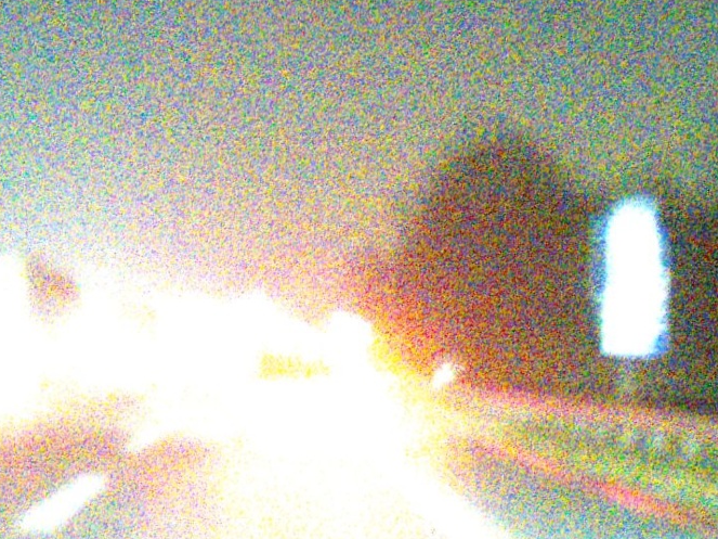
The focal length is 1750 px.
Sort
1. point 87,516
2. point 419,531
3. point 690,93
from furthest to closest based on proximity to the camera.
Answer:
point 690,93, point 87,516, point 419,531

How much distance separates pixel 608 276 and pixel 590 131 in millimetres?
2548

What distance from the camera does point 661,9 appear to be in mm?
31913

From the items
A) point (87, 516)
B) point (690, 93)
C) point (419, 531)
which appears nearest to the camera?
point (419, 531)

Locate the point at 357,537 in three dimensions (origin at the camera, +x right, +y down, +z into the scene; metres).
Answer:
(-0.01, 2.04, 13.88)

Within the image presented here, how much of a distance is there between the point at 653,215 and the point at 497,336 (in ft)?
11.6

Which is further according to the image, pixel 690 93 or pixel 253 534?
pixel 690 93

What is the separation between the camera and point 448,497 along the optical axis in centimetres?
1812

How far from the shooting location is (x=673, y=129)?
105 feet

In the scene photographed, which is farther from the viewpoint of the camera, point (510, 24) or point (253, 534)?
point (510, 24)

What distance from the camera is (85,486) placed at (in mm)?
19895

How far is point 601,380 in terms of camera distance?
106ft

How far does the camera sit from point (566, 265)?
3230 centimetres

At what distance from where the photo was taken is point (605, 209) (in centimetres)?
3227

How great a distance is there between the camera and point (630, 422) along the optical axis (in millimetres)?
32060

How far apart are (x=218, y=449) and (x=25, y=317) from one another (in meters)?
25.3

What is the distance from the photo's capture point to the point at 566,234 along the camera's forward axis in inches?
1273

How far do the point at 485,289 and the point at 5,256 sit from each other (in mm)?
18488

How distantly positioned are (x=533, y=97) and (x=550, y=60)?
27.5 inches

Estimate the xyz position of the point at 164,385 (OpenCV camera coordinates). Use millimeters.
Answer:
(-6826, 3856, 60870)

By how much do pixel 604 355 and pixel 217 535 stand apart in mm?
18699

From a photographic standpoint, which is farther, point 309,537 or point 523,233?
point 523,233

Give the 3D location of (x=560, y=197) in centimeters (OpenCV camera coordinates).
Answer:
(370, -125, 3236)
